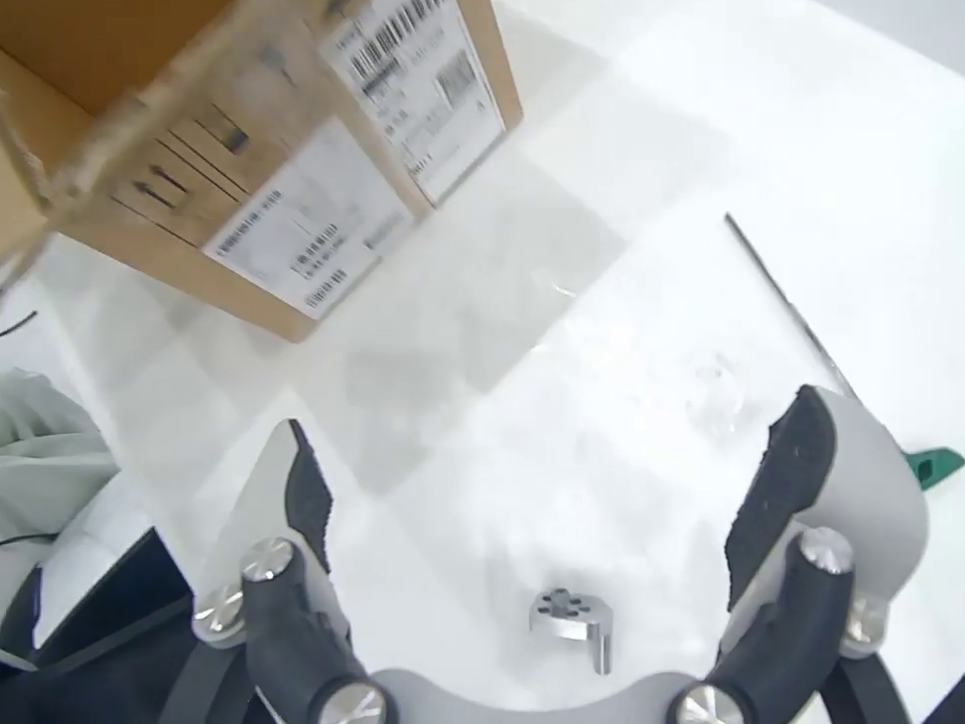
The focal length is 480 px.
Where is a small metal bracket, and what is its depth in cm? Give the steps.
Position in the image: (577, 618)
Edge pixels: (538, 596), (611, 644)
Apparent size = √((611 - 538)² + (644 - 596)²) = 87 px
Real size ≈ 4.7 cm
Distance from the camera = focal length · real size / apparent size = 480 · 4.7 / 87 = 25.9 cm
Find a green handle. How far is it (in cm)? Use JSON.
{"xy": [934, 464], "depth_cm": 22.7}
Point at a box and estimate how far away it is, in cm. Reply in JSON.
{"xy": [331, 137], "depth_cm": 24.7}
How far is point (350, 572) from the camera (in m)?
0.295
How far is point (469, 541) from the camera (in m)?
0.284
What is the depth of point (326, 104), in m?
0.233
